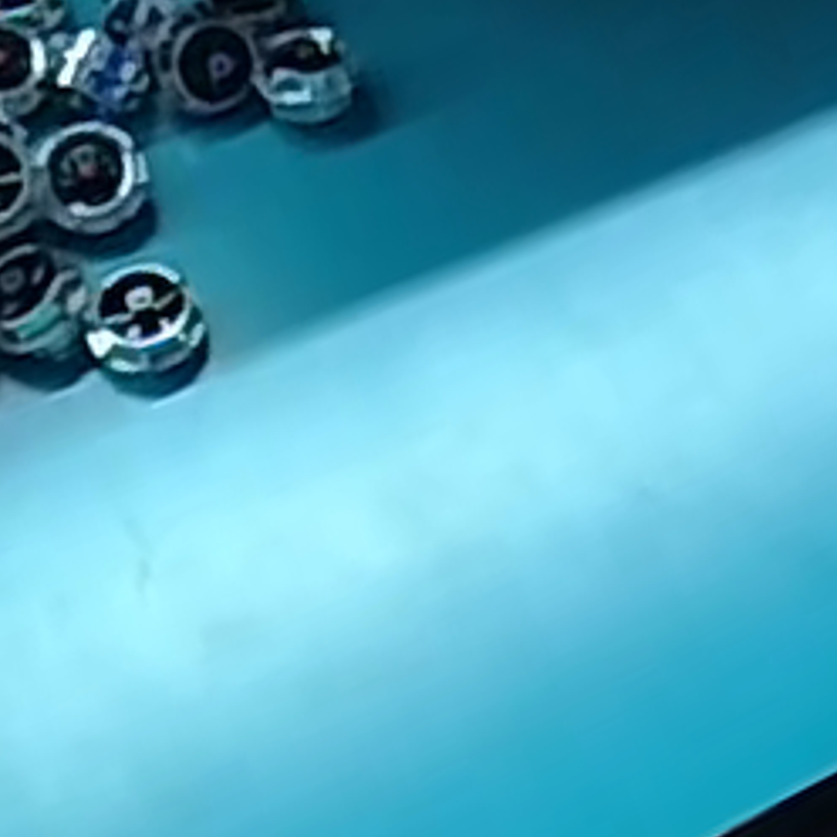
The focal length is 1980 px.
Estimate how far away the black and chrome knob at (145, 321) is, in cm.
44.6
